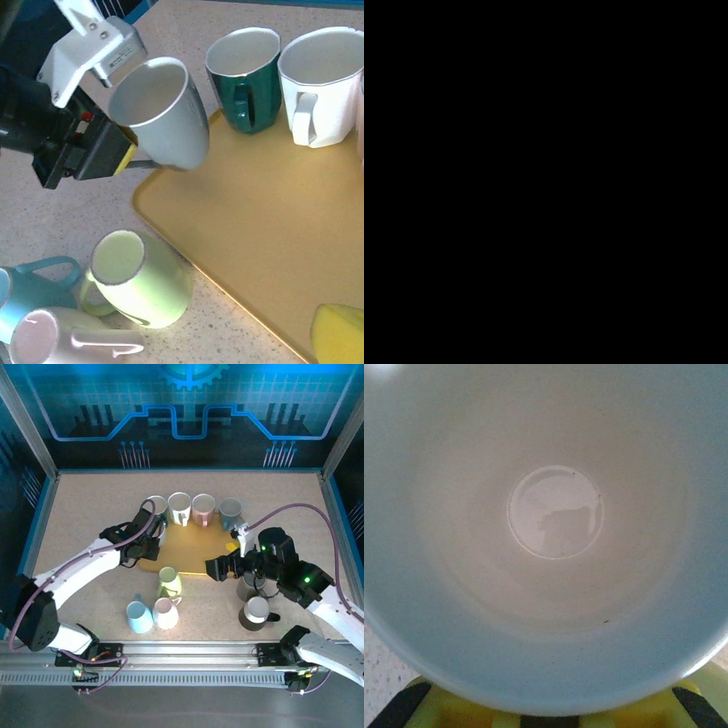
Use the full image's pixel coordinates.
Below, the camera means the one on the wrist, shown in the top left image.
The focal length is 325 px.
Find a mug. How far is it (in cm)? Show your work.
Position in the image: (164, 116)
Edges: (138, 145), (195, 88)
Span in pixels = sqrt((195 - 138)^2 + (145 - 88)^2) = 81 px
Physical span: about 7.2 cm
Depth = focal length * physical span / span in pixels = 325 * 7.2 / 81 = 28.9 cm
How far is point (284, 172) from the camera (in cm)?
38.7
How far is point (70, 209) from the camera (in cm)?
49.6
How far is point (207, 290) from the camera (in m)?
0.350
